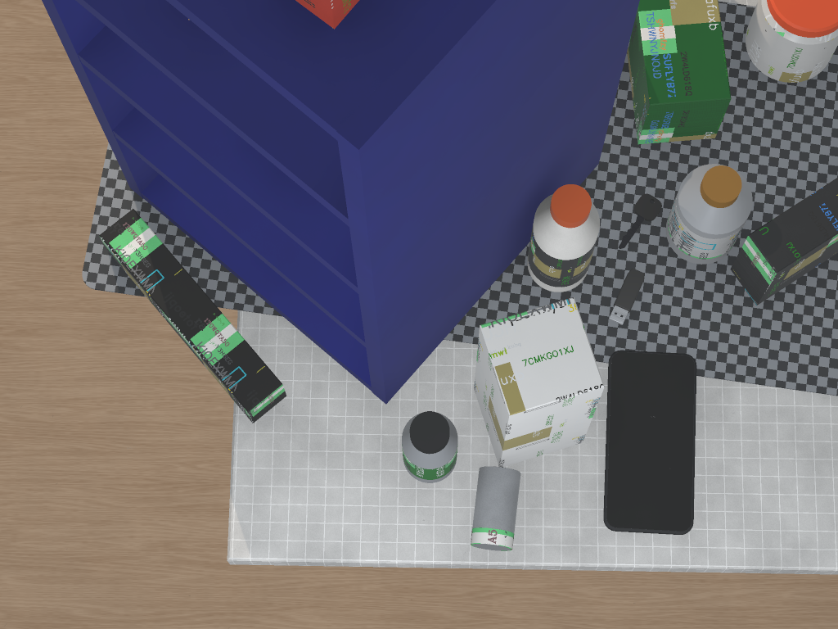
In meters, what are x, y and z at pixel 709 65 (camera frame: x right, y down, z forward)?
(0.229, -0.196, 1.516)

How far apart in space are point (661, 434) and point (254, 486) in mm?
325

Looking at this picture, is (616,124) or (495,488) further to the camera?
(616,124)

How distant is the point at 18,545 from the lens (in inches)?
95.97

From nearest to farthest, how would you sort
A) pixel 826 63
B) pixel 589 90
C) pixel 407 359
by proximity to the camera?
pixel 589 90
pixel 407 359
pixel 826 63

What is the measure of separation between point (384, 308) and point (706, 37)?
1.350 ft

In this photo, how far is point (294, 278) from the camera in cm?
140.0

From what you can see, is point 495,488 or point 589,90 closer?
point 589,90

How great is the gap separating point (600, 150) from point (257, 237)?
1.019 ft

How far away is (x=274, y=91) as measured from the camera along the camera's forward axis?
44.36 inches

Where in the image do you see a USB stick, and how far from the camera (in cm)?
[627,296], 155.1 cm

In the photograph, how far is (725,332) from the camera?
1.55 metres

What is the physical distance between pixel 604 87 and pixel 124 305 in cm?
125.8

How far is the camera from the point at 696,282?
1.56 meters

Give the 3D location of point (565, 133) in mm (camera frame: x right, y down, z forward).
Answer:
(105, -130, 1379)

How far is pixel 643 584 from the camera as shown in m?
2.42

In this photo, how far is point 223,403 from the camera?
8.148 feet

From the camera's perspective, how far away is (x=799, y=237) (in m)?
1.47

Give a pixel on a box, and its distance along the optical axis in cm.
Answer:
[193, 315], 151.4 cm
